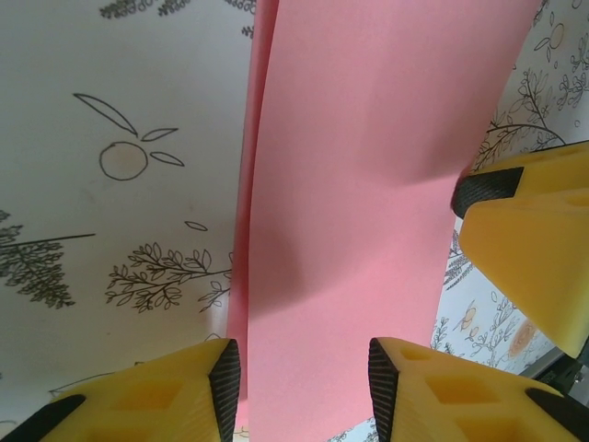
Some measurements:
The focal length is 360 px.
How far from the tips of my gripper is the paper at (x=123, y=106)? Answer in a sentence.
The gap between the jaw tips and the paper at (x=123, y=106) is about 71 mm.
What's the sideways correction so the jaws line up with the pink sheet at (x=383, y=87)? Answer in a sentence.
Compared with the fingertips, the pink sheet at (x=383, y=87) sits off to the side by 22 mm right.
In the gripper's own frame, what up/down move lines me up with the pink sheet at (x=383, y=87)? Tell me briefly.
Go 62 mm up.
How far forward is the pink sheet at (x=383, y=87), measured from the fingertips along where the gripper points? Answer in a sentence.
The along-axis distance from the fingertips to the pink sheet at (x=383, y=87) works out to 36 mm.
